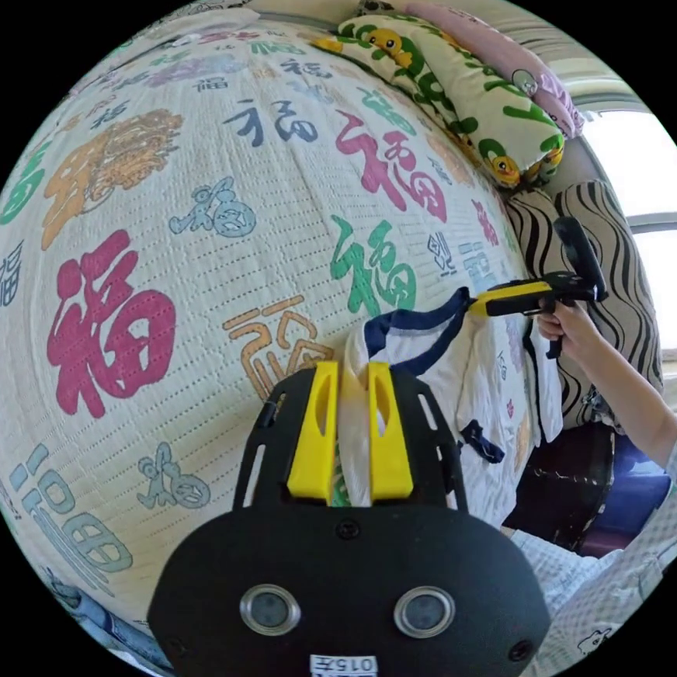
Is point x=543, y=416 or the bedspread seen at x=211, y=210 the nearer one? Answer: the bedspread seen at x=211, y=210
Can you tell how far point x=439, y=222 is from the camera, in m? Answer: 0.245 meters
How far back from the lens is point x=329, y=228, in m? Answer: 0.161 meters
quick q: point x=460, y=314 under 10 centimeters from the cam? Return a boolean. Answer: false
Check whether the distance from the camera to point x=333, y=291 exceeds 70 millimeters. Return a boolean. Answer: true
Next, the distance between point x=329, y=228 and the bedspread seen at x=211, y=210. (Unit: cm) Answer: 8.9 centimeters
